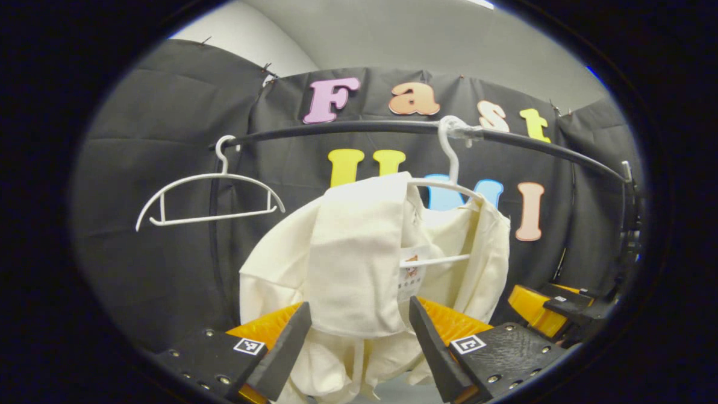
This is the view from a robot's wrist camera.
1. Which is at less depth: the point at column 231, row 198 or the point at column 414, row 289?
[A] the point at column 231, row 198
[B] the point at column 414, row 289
[B] the point at column 414, row 289
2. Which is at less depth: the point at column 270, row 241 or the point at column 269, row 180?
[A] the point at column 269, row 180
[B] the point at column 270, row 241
[B] the point at column 270, row 241
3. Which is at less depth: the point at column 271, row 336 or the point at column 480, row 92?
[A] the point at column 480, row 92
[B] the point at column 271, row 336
[B] the point at column 271, row 336
